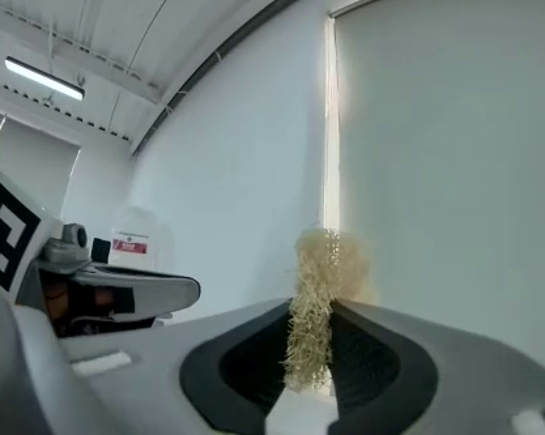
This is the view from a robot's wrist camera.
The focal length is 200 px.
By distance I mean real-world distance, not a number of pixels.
pixel (x=411, y=85) to pixel (x=421, y=94) dist ... 2.3 inches
pixel (x=411, y=85) depth (from camera) ... 18.5 inches
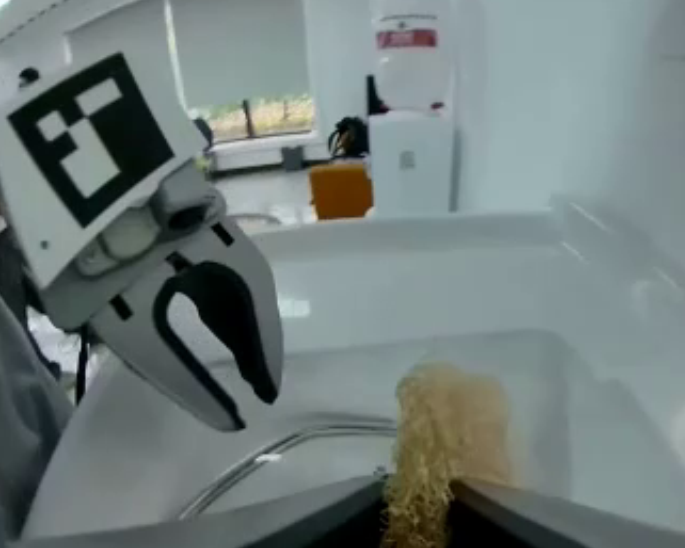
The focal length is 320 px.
pixel (x=314, y=77) to pixel (x=380, y=538) dist ... 167.3 inches
pixel (x=188, y=229) depth (from camera) ... 6.7 inches
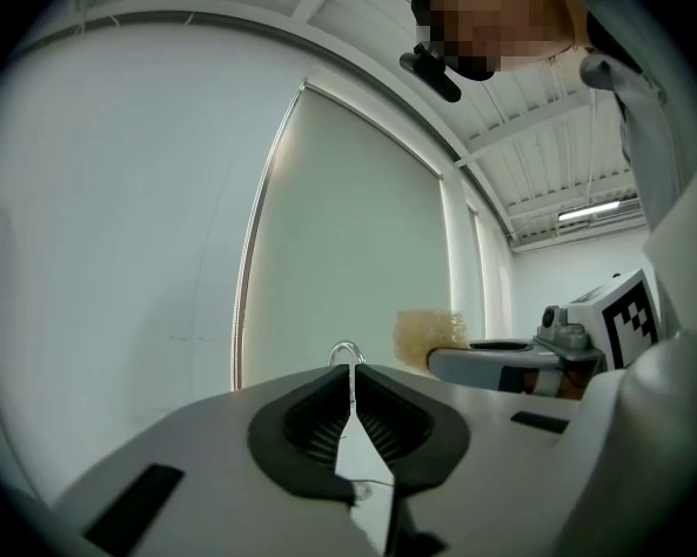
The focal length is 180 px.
pixel (x=340, y=127) to pixel (x=276, y=143) dist ... 20.5 inches
pixel (x=500, y=229) depth (from camera) ... 99.9 inches
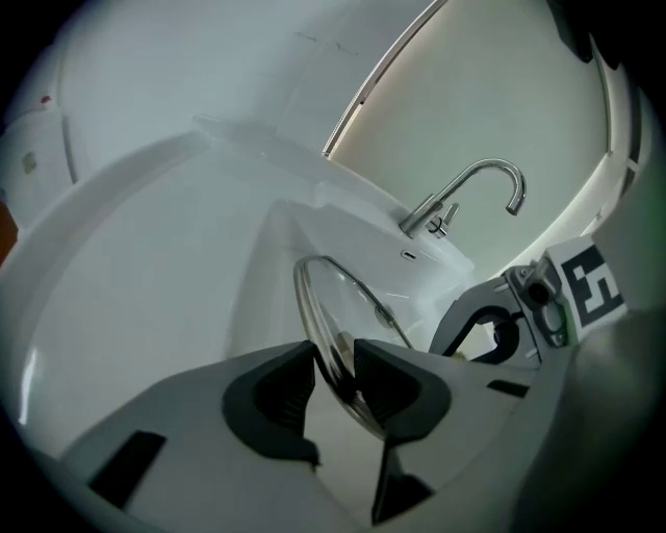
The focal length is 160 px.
pixel (x=403, y=279) to pixel (x=318, y=229) dist ... 10.3 inches
pixel (x=437, y=178) depth (from camera) ... 16.9 inches
